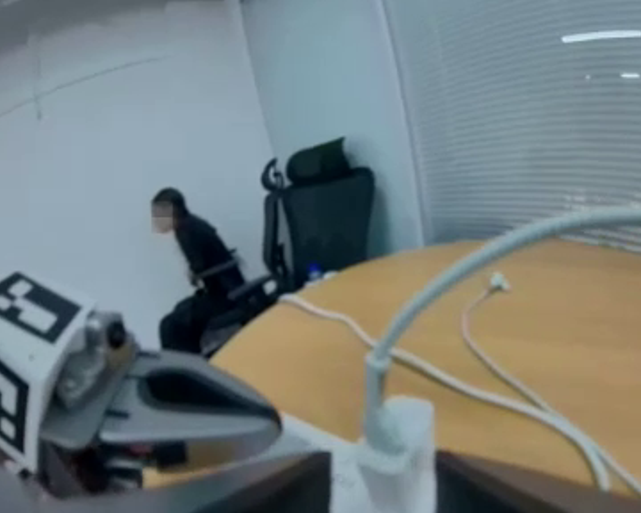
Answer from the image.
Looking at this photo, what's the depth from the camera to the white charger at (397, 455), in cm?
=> About 9.8 cm from the camera.
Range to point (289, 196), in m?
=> Maybe 1.362 m.
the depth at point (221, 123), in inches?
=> About 68.1 in from the camera.
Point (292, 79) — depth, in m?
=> That's 1.387 m.
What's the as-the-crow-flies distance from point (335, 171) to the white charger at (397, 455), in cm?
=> My estimate is 116.5 cm.
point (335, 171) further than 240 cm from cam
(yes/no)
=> No
